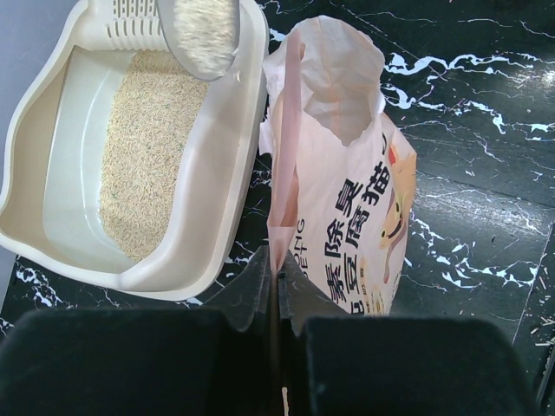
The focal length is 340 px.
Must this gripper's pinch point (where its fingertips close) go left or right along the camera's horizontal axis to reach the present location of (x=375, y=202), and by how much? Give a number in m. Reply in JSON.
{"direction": "right", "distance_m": 0.067}

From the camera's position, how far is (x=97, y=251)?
46.5cm

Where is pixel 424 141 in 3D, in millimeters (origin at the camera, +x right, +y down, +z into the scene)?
(166, -79, 384)

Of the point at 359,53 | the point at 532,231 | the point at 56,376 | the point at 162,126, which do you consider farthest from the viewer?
the point at 162,126

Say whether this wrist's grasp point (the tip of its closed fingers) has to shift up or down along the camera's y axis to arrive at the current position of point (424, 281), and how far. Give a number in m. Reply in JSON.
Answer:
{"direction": "down", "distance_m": 0.059}

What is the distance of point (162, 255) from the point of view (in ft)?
1.003

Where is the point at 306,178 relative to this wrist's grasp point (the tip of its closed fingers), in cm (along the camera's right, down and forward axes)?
(1.5, -3.5, 1.1)

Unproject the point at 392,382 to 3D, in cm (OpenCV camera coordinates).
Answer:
(1.0, 1.5, 3.0)

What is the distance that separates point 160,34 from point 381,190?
12.64 inches

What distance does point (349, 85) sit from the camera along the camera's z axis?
20.1 cm

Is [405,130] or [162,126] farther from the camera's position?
[162,126]

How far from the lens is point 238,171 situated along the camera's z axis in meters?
0.357

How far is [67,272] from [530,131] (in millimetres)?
503

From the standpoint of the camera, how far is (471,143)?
369mm

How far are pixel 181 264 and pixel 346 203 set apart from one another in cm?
19.3

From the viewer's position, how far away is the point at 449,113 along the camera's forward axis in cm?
37.7

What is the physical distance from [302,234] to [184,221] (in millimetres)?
176

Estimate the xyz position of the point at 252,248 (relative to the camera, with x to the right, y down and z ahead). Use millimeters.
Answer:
(-34, 48, 438)

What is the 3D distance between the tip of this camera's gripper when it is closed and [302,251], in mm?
21

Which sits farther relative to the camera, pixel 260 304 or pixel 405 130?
pixel 405 130

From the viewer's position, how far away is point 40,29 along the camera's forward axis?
49.4cm

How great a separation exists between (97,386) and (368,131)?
198 millimetres

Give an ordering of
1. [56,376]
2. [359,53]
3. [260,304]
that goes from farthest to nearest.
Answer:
[359,53]
[260,304]
[56,376]

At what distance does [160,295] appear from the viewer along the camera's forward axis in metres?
0.367

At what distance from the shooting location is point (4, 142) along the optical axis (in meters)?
0.497

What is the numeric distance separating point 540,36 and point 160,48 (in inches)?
16.54

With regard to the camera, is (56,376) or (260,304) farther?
(260,304)
